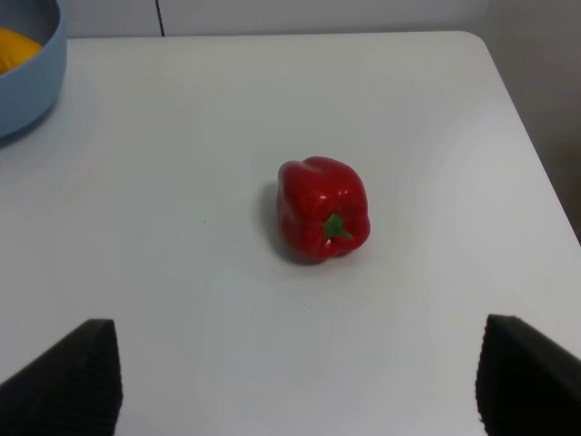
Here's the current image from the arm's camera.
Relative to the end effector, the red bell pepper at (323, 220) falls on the right.
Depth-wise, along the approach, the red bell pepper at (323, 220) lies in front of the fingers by 30.4 centimetres.
